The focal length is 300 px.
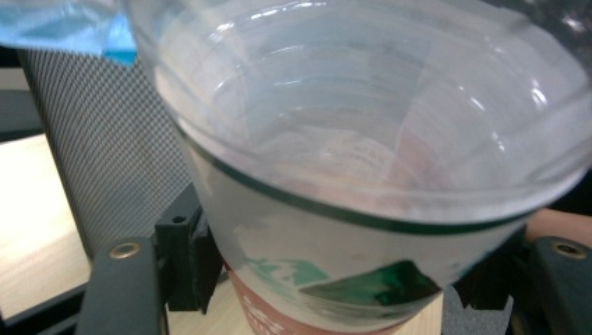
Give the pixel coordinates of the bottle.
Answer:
(363,168)

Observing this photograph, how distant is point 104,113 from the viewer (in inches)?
7.49

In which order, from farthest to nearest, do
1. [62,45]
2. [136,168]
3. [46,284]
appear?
[46,284], [136,168], [62,45]

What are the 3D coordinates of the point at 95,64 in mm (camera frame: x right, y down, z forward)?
(-117, -60, 175)

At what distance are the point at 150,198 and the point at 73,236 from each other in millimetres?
163

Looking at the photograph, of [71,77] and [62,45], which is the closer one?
[62,45]

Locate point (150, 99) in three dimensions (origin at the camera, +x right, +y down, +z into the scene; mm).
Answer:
(-89, -41, 183)

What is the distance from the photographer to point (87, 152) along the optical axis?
209mm

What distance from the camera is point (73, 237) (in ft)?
1.028

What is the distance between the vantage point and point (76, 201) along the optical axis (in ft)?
0.805

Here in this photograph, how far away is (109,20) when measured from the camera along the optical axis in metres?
0.133

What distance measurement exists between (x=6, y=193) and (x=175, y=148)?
294mm

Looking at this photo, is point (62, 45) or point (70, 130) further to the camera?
point (70, 130)

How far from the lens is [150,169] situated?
20.9cm

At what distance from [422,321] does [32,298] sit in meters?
0.362

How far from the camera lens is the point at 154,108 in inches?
7.33

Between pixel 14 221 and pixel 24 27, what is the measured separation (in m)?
0.286

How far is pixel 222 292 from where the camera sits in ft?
0.971
